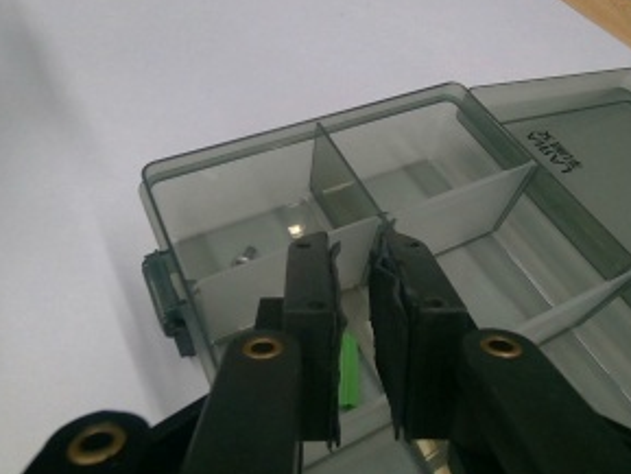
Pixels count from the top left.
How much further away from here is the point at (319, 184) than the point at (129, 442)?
around 13.3 cm
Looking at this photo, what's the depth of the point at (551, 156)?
around 20.8 cm
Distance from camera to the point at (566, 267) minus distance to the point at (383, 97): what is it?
around -6.8 cm
